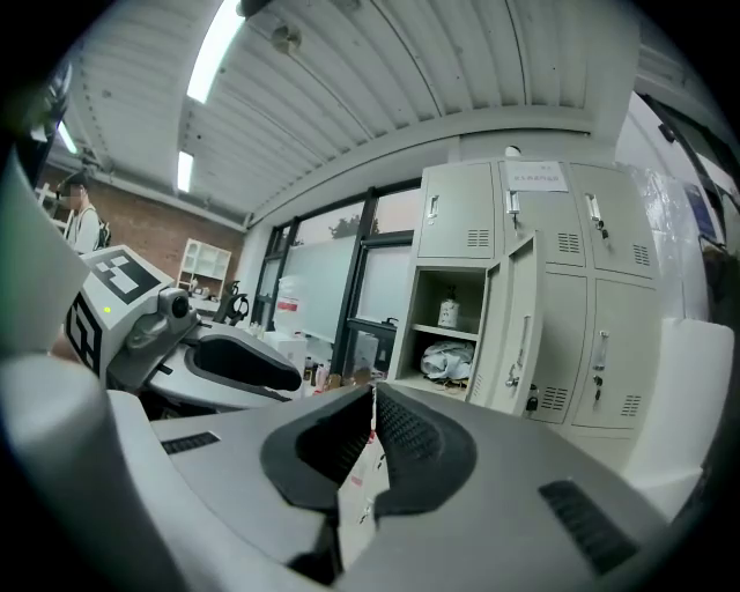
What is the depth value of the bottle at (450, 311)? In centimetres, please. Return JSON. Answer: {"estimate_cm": 63}
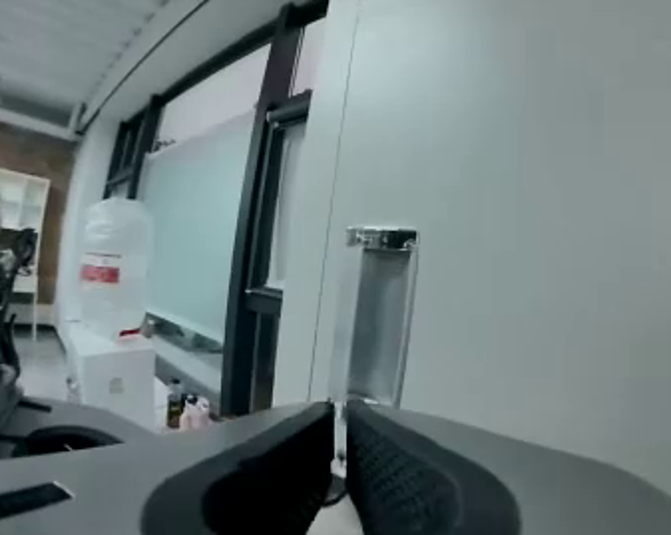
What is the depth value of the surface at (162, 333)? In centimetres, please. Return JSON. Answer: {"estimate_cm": 205}
